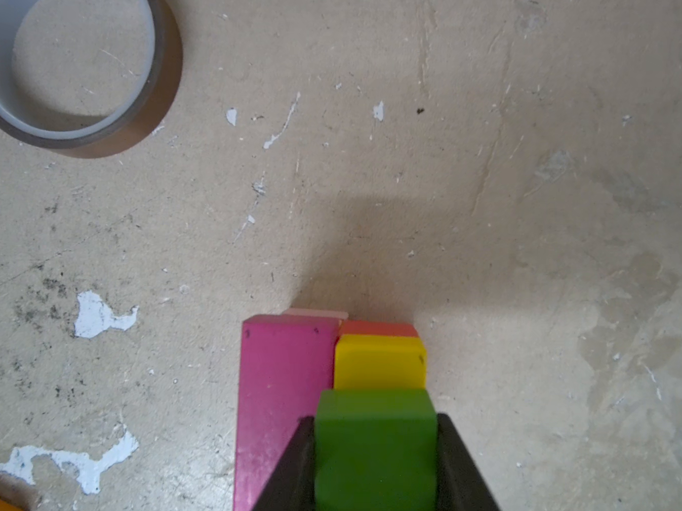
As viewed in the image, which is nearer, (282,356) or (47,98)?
(282,356)

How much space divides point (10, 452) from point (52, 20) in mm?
197

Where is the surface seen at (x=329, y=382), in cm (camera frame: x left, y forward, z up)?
(0.3, 10.7, -3.6)

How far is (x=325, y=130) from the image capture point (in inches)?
6.53

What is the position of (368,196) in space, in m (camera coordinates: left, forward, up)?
(-0.014, 0.164, 0.027)

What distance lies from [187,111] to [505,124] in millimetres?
155

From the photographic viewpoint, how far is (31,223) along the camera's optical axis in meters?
0.180

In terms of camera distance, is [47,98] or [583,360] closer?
[583,360]

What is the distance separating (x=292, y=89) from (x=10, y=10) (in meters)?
0.137

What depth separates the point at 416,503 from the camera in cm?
8.3

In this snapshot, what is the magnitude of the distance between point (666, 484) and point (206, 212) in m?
0.250

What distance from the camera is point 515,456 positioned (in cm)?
15.8

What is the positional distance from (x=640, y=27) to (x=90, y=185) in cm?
27.8

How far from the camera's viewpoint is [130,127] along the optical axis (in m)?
0.163

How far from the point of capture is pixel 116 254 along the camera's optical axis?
0.176 meters

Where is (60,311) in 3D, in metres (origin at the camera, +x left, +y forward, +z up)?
(0.134, 0.178, -0.025)

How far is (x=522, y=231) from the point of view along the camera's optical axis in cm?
15.7

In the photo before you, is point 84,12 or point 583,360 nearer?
point 583,360

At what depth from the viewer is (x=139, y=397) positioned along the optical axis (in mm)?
175

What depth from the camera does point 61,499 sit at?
0.586ft

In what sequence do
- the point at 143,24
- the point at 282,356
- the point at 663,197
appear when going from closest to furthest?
the point at 282,356 < the point at 663,197 < the point at 143,24

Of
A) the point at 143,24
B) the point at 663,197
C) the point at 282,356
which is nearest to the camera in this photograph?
the point at 282,356
